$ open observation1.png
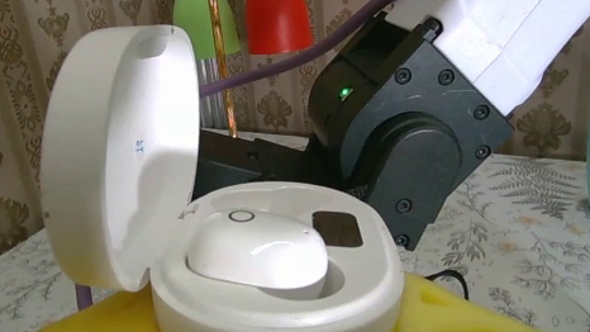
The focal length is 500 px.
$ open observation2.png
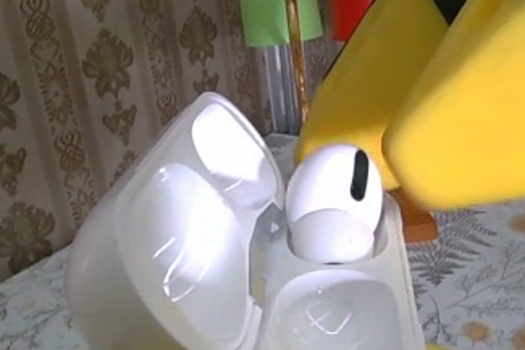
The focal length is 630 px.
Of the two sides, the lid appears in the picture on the left.
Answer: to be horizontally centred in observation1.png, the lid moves right.
